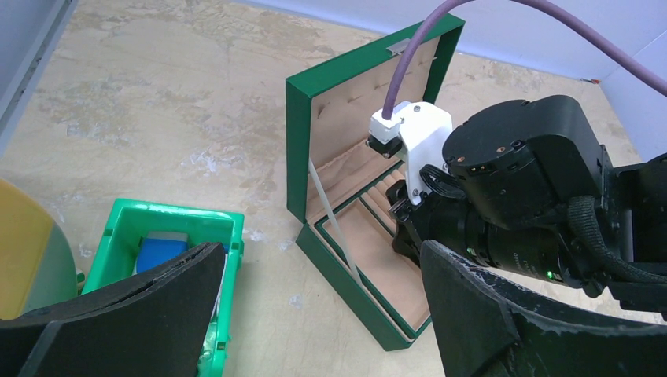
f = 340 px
Input: What is the distance between the camera and the small green plastic bin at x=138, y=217? Measure in centimetres.
Output: 32.5 cm
Input: The small green plastic bin on the left side of the tool? Yes or no?
Output: Yes
